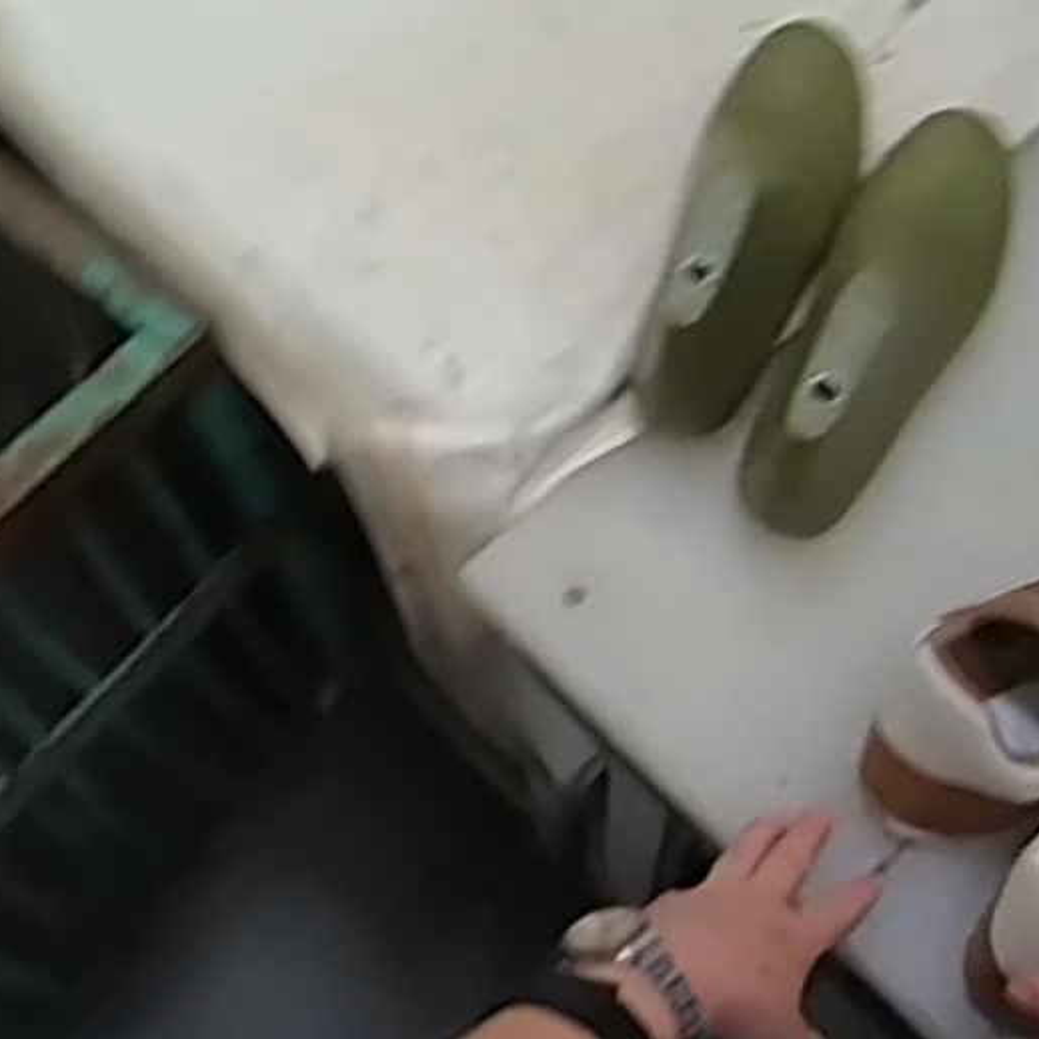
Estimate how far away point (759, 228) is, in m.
0.692
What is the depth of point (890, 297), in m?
0.673
